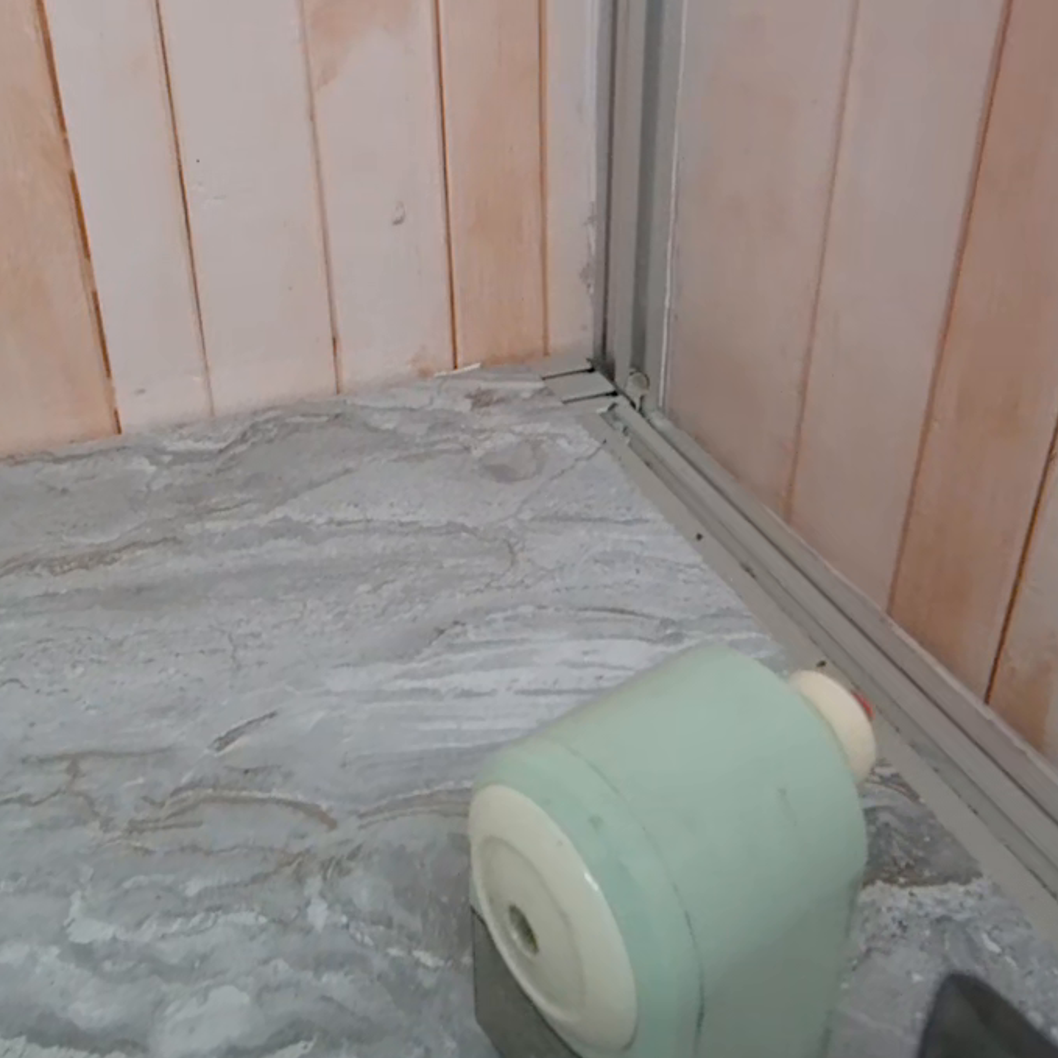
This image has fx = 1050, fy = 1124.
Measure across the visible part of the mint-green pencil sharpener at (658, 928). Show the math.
Real span ~ 7.6 cm
Opposite edges: (468, 894), (849, 963)
Span in the image = sqrt((849 - 468)**2 + (963 - 894)**2) = 387 px
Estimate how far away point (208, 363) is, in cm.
54.5
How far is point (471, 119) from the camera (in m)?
0.53
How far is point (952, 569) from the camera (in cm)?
38.0
